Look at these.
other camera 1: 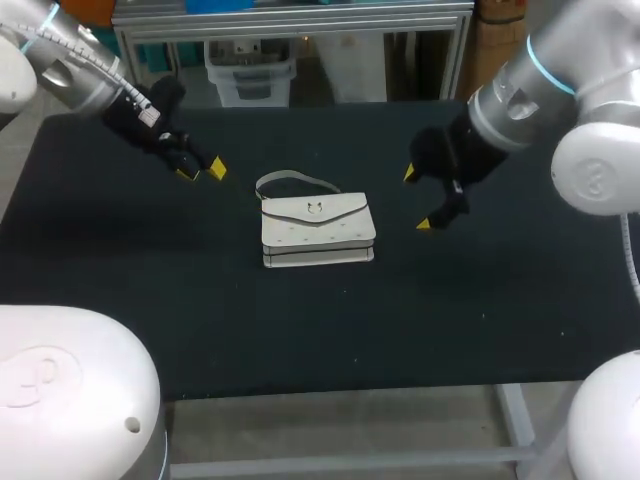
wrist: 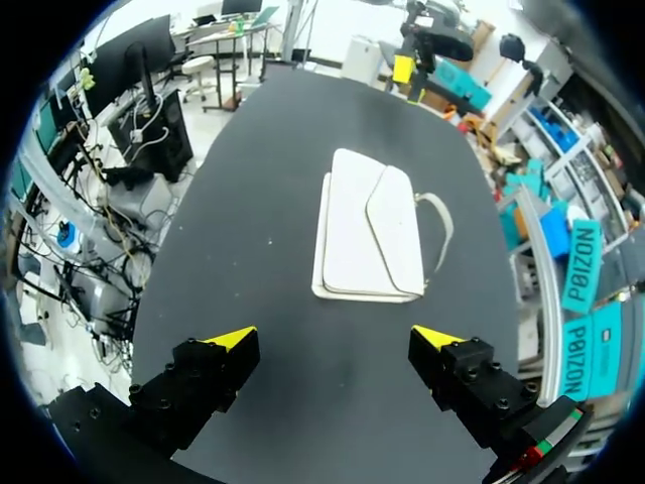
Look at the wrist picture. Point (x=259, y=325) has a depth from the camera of twenty-three centimetres.
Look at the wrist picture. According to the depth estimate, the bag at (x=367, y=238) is twenty-four centimetres from the camera.
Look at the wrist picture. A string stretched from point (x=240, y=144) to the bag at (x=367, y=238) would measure twenty-eight centimetres.
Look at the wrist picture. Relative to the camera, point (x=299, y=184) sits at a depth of thirty-two centimetres.
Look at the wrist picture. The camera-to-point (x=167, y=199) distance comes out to eighty-five centimetres.
